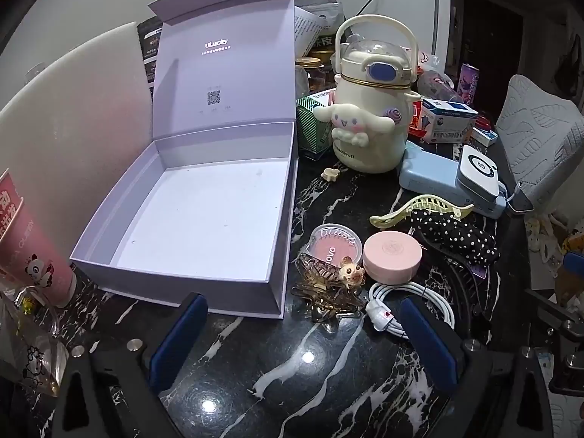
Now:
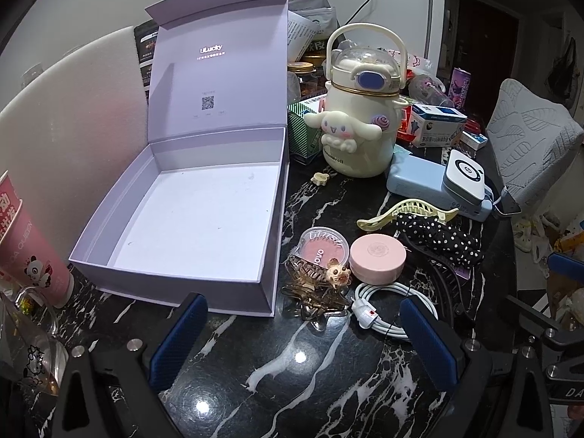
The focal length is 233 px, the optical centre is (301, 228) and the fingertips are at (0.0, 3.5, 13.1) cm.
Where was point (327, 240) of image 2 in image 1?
[339, 238]
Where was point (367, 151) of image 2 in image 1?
[379, 145]
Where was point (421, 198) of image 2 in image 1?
[436, 194]
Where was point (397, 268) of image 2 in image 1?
[413, 266]
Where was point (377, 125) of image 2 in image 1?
[390, 118]
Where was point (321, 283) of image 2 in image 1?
[333, 283]
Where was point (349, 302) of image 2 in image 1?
[363, 303]
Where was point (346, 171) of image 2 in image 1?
[357, 167]
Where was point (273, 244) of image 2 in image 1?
[282, 242]
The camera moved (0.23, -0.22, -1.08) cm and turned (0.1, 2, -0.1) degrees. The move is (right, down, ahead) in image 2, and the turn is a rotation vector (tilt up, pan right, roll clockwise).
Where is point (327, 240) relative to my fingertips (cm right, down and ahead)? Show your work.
Same point in image 1: (339, 238)
Lens distortion: small
With the camera's turn undone = (339, 238) rotated by (-0.1, -2, 0.1) degrees = (331, 238)
Parallax in x = 331 - 327 = 4 px, too small to triangulate
Estimated depth ≈ 22.5 cm
Right of the camera = (x - centre x) · depth / focal length = (327 - 301) · 22.5 / 233 = 2.5 cm
Down from the camera = (y - centre y) · depth / focal length = (240 - 228) · 22.5 / 233 = 1.2 cm
Offset = (right, down, depth) - fingertips = (2.5, 1.2, 22.5) - (0.0, 3.5, 13.1) = (2.5, -2.3, 9.4) cm
Would closing now pinch that exact spot? no
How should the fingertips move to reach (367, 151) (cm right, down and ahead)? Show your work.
Same point in image 1: (379, 145)
Lens distortion: small
With the camera's turn undone = (379, 145) rotated by (-0.1, -2, 0.1) degrees = (370, 146)
Parallax in y = 146 - 151 = -5 px, too small to triangulate
Estimated depth ≈ 25.5 cm
Right of the camera ≈ 7.7 cm
Down from the camera ≈ -9.0 cm
Offset = (right, down, depth) - fingertips = (7.7, -9.0, 25.5) - (0.0, 3.5, 13.1) = (7.7, -12.5, 12.4) cm
Would closing now pinch that exact spot? no
